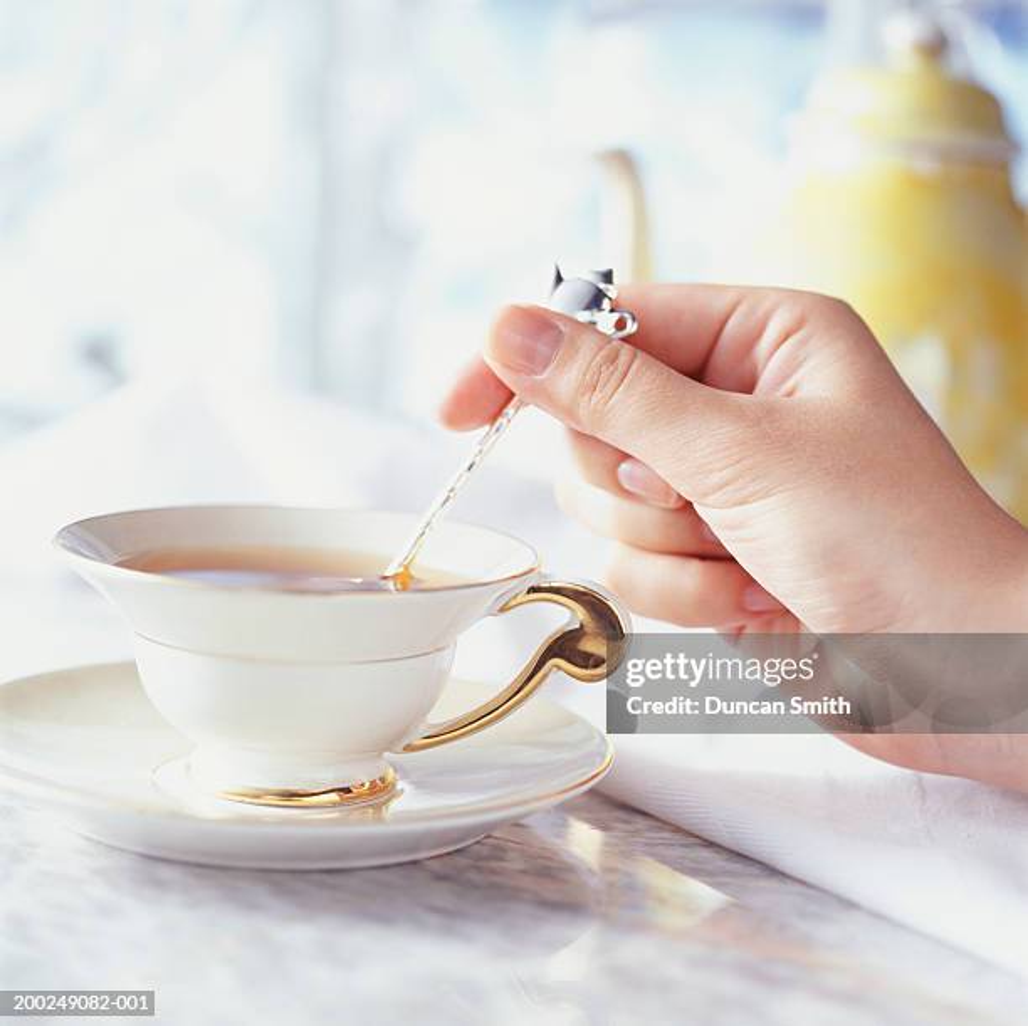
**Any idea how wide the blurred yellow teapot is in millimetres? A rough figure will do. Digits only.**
114

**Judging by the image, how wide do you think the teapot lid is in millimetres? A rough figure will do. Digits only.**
57

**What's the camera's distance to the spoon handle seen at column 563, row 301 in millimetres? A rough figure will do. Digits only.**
526

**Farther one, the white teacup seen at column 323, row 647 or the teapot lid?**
teapot lid

